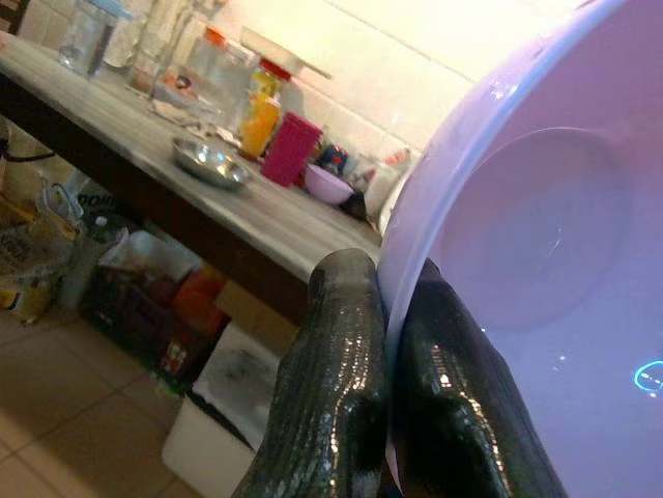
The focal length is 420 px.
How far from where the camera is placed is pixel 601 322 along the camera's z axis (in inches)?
5.59

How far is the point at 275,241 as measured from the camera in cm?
61.4

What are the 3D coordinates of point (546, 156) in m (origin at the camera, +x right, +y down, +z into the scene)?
(0.062, -0.024, 0.120)

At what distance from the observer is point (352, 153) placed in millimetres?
1218

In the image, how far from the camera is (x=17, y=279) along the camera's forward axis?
1.152 metres

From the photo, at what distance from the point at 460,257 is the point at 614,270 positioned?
0.058m

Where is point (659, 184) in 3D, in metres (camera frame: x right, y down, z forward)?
(0.101, -0.017, 0.128)

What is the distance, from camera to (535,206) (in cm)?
12.7

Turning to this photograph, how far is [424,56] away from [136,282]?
41.91 inches

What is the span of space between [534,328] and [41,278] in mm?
1346

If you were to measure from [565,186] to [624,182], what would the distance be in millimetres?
20

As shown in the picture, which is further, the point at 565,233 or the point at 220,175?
the point at 220,175

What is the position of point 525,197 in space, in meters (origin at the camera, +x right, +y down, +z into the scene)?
(0.058, -0.013, 0.125)

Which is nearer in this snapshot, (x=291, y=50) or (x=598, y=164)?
(x=598, y=164)

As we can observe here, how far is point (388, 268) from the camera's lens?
7.5cm

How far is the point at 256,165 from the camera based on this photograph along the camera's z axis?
1.052 meters

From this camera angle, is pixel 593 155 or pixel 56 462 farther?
pixel 56 462

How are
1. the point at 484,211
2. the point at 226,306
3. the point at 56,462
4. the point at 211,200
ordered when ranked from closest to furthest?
the point at 484,211 → the point at 211,200 → the point at 56,462 → the point at 226,306

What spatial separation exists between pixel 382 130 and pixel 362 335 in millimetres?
1207

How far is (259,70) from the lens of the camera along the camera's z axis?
3.931 ft

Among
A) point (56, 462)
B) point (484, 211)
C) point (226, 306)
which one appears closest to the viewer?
point (484, 211)

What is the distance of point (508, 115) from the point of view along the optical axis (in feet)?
0.197

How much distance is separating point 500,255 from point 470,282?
12 millimetres
